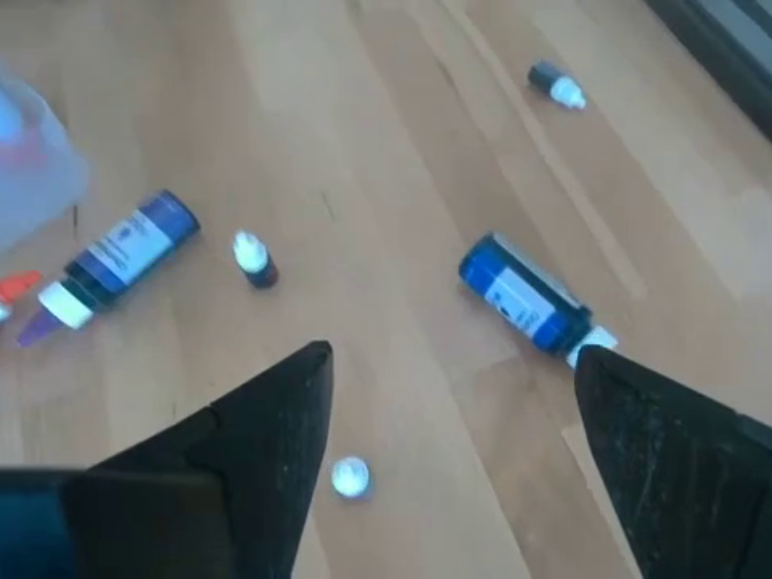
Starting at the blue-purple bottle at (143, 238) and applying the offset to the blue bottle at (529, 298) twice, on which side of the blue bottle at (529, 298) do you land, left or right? right
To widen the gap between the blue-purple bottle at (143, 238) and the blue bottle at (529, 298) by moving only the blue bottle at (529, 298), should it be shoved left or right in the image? right
